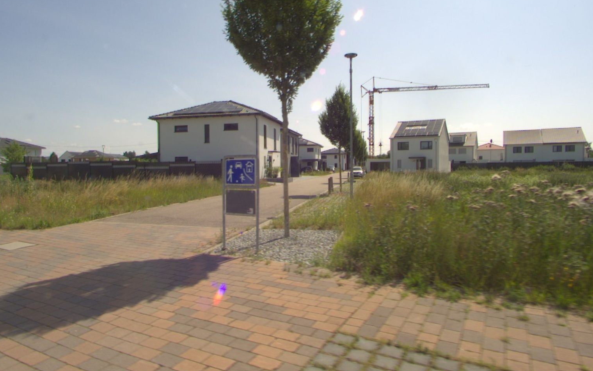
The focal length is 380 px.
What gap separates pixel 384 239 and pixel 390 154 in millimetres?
63218

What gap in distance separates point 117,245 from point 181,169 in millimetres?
27376

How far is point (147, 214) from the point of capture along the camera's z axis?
38.4 feet

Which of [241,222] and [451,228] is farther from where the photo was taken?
[241,222]

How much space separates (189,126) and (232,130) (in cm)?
454

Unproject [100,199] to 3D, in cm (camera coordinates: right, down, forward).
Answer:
(-641, 43, 1204)

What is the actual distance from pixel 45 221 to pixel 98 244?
3067mm

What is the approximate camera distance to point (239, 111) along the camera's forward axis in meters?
36.0

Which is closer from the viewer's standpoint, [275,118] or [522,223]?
[522,223]

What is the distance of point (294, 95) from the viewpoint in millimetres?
7436

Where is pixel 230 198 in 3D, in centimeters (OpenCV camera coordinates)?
(-322, 58, 1838)

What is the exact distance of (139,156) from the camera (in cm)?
3848

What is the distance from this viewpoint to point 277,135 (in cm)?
4286

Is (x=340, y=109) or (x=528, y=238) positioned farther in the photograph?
(x=340, y=109)

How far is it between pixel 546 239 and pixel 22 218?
10668 millimetres

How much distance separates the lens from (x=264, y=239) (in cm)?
747

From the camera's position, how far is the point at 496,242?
4.72 metres

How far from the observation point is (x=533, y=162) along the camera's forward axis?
275 ft

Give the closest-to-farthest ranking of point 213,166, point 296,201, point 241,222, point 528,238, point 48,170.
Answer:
point 528,238 → point 241,222 → point 296,201 → point 213,166 → point 48,170

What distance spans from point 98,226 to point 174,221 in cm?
195

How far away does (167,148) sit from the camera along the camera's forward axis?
37.5 metres

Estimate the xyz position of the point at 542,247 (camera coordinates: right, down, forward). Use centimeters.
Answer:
(283, 69, 471)

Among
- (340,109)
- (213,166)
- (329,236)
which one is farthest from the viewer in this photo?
(213,166)
